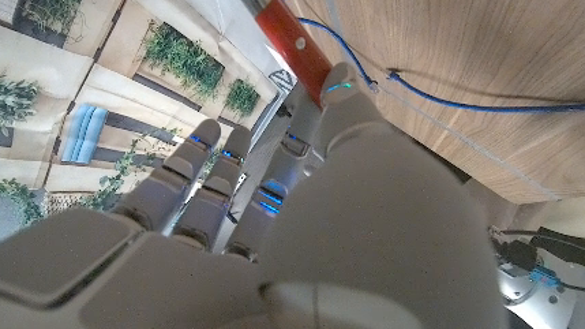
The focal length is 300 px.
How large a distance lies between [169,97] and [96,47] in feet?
0.677

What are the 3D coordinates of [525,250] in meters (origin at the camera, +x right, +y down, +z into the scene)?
(0.240, 0.083, 0.314)

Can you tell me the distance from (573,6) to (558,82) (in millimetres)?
105

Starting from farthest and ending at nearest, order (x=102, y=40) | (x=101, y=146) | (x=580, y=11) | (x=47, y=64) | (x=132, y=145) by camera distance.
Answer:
1. (x=132, y=145)
2. (x=101, y=146)
3. (x=102, y=40)
4. (x=47, y=64)
5. (x=580, y=11)

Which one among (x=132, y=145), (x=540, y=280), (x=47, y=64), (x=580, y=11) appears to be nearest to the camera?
(x=580, y=11)

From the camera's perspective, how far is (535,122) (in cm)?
41.6

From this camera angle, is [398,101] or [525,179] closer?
[525,179]

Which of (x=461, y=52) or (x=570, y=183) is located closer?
(x=461, y=52)

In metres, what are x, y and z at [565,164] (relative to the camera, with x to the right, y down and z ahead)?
(0.397, 0.002, 0.453)

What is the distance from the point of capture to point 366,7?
458 mm

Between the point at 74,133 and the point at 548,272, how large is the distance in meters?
0.796

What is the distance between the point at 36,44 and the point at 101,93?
15.8cm

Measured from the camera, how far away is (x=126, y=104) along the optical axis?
680 millimetres

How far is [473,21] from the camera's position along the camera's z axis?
1.094 feet

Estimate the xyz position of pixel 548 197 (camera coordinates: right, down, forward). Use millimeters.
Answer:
(496, 61, 597)

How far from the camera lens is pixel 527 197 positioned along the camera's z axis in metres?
0.681

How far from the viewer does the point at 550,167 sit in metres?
0.490

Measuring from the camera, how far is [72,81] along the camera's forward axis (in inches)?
22.17

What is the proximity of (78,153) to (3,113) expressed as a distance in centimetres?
15.5

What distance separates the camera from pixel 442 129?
67.9 centimetres

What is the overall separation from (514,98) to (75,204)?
84.0 centimetres

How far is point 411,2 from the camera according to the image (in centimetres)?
37.8

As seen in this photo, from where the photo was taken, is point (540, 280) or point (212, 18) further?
point (212, 18)
